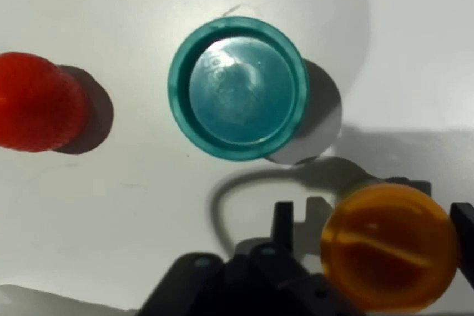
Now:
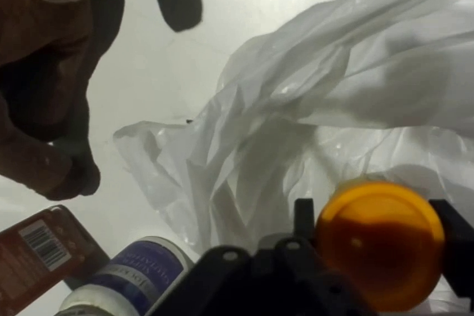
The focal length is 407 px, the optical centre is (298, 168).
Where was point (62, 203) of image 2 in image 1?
out of view
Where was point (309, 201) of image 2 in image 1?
on the gripper
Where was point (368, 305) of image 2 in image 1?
on the gripper
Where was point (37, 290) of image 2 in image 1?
out of view
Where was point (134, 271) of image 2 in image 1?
out of view
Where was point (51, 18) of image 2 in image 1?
out of view
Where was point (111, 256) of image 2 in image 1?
out of view
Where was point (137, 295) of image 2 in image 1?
out of view
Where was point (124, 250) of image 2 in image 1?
out of view
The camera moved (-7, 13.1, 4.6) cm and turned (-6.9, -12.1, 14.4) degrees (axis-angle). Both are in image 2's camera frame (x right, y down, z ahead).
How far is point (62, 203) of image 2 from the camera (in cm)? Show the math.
In image 1: out of view, so can't triangulate
Depth ≈ 27.0 cm
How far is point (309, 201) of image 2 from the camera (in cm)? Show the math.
In image 1: it moves with the camera, so can't triangulate
Depth ≈ 15.9 cm
